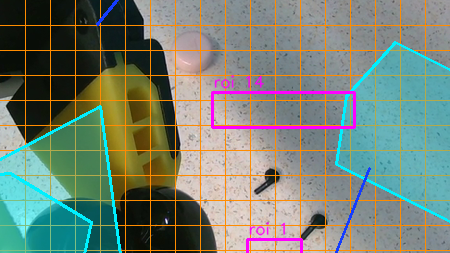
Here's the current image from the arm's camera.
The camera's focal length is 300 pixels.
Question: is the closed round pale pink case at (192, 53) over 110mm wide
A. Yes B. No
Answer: B

